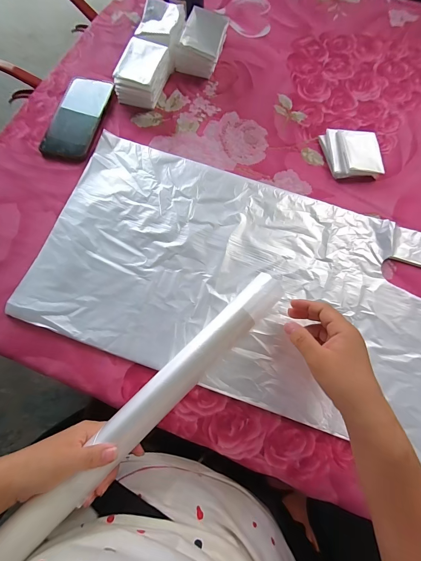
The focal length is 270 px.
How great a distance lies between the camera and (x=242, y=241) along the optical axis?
384mm

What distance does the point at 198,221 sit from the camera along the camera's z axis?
39.0 cm

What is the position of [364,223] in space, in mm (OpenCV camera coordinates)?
(229, -85, 401)

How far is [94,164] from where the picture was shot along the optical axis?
41.1 cm

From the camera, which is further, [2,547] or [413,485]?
[2,547]

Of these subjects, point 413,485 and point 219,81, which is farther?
point 219,81

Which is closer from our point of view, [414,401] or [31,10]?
[414,401]

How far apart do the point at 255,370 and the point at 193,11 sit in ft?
1.901

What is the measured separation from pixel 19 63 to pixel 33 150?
1290 millimetres

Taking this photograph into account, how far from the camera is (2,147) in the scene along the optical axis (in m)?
0.427

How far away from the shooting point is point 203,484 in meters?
0.316

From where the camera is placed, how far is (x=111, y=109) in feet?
1.466

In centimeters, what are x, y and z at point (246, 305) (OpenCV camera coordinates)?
(4.4, 3.1, 32.5)

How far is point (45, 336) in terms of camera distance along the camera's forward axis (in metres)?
0.344

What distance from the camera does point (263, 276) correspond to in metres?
0.340

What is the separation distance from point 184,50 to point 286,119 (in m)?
0.202

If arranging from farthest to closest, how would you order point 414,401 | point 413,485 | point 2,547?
point 414,401 → point 2,547 → point 413,485

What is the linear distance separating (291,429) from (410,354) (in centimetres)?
18.1

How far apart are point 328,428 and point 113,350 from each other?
27.5 cm

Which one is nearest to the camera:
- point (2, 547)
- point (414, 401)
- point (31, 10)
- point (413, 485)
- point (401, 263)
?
point (413, 485)

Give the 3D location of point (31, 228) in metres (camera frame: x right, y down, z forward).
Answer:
(-0.255, -0.074, 0.383)

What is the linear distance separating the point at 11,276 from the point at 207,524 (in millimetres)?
379

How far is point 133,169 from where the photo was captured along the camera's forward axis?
16.20 inches
